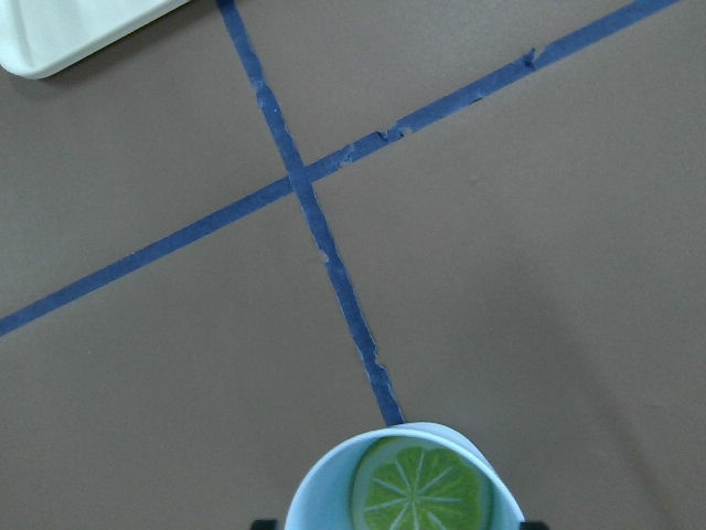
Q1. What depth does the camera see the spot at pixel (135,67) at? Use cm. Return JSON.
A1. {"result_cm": 30.8}

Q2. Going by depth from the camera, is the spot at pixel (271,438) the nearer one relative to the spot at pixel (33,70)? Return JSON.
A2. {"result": true}

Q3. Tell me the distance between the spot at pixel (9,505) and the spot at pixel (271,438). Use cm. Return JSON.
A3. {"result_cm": 16.7}

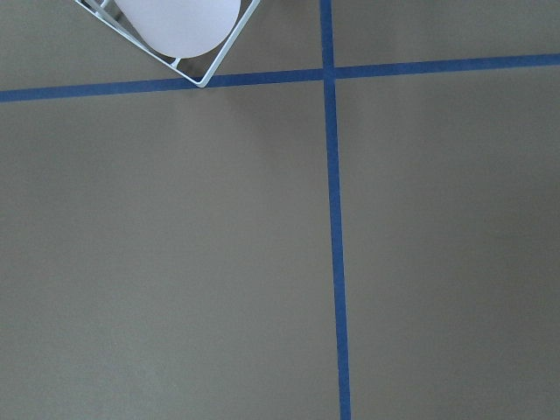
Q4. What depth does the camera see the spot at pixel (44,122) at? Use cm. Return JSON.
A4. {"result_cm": 36.2}

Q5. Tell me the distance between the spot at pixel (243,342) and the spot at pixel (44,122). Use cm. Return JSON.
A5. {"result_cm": 26.7}

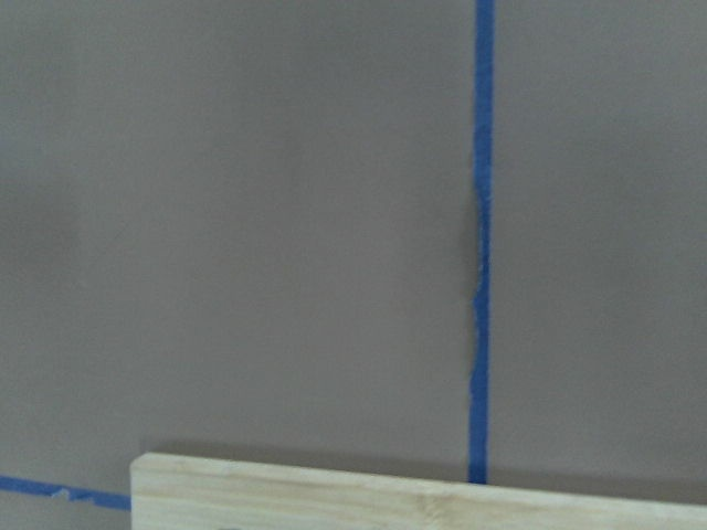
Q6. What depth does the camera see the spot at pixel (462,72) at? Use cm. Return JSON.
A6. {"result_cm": 27.6}

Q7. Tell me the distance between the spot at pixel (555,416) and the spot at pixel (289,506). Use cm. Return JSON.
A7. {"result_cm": 15.8}

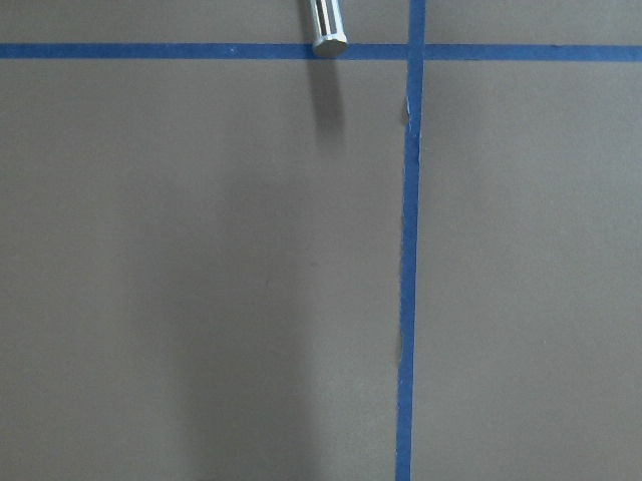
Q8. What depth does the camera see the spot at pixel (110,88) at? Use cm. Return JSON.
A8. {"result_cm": 30.6}

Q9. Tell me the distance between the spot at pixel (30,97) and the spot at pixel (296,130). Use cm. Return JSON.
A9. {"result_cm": 17.9}

